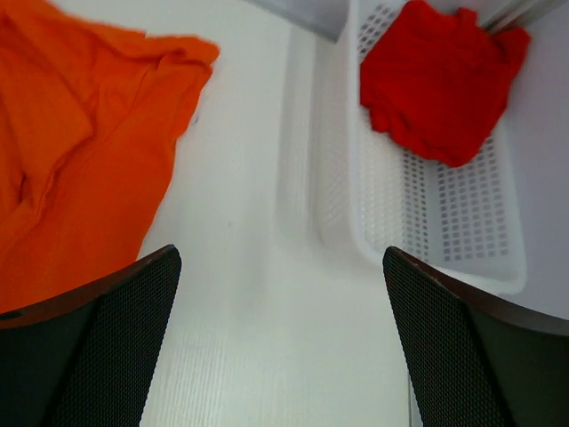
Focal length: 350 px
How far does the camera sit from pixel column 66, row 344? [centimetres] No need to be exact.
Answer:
Approximately 7 cm
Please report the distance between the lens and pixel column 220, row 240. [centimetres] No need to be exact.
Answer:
Approximately 35 cm
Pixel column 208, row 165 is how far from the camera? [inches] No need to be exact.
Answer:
Approximately 14 in
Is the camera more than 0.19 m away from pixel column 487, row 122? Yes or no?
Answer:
Yes
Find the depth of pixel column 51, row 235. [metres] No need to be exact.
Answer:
Approximately 0.28 m
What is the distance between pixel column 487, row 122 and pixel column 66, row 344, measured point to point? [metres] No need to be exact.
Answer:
Approximately 0.52 m
